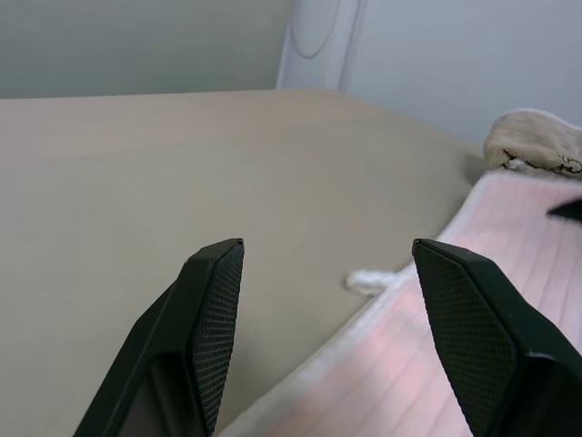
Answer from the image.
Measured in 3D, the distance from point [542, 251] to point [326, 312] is 193 millimeters.
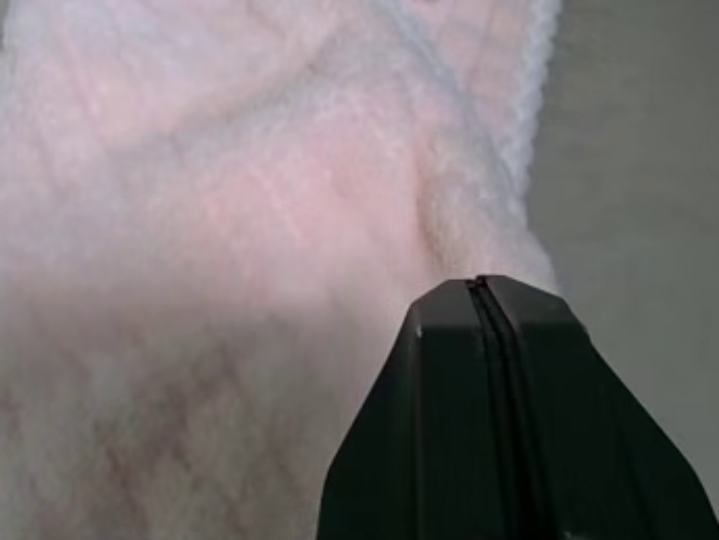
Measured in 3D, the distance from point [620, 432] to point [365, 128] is 90 millimeters.
